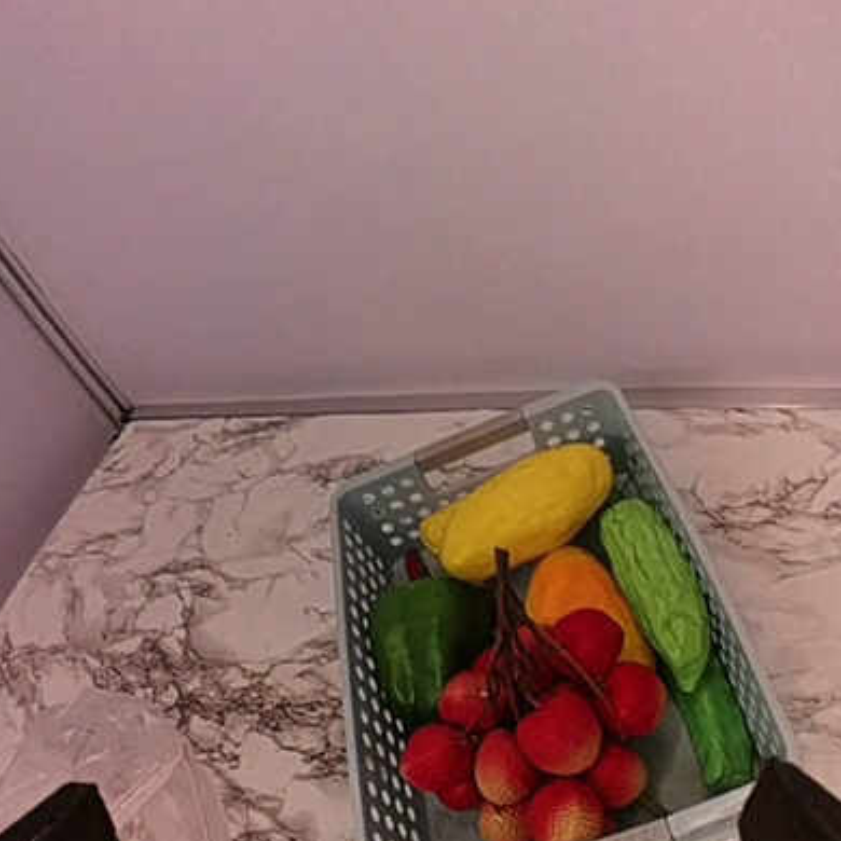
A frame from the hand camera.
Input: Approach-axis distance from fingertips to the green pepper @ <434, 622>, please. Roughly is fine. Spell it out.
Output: twenty-seven centimetres
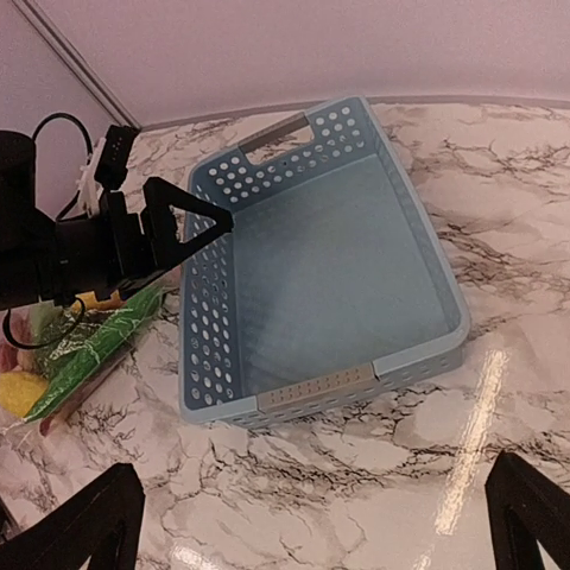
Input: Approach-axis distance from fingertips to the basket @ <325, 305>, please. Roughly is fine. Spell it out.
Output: twenty-six centimetres
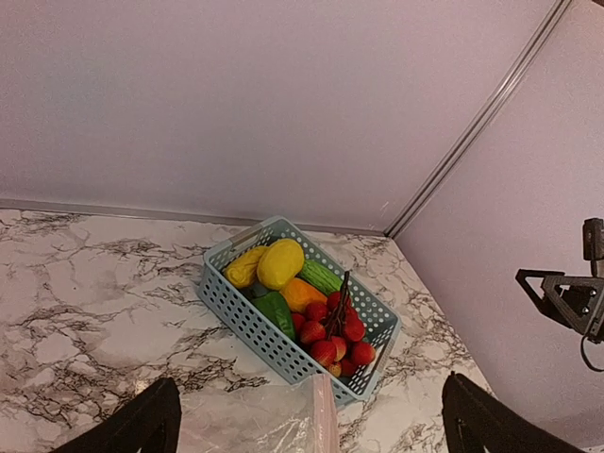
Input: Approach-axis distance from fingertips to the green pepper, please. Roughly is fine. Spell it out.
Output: twenty-nine centimetres
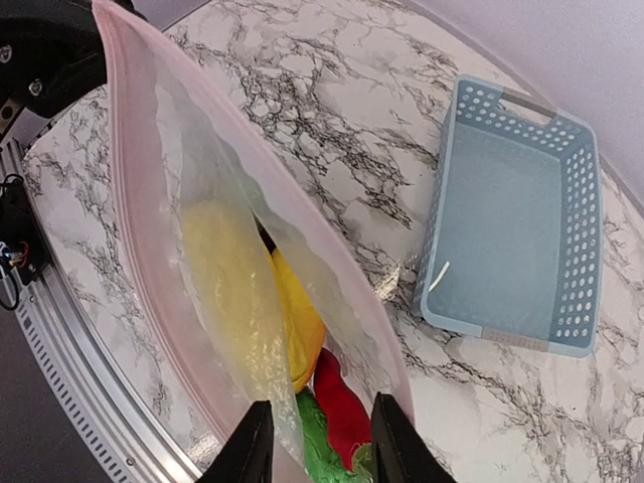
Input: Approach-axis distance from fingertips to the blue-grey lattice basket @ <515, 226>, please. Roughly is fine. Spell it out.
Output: twenty-nine centimetres
